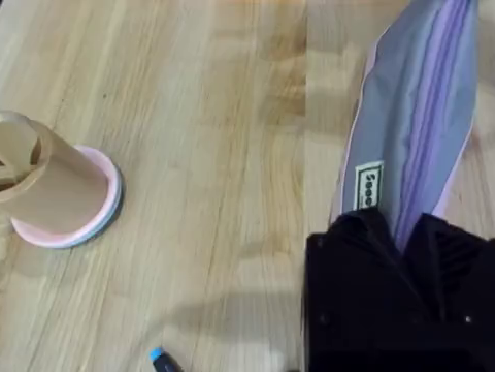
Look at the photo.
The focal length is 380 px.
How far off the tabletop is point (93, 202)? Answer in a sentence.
It's 23 mm up.
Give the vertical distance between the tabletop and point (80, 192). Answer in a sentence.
Its height is 37 mm.
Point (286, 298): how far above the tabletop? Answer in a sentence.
Its height is 0 mm.
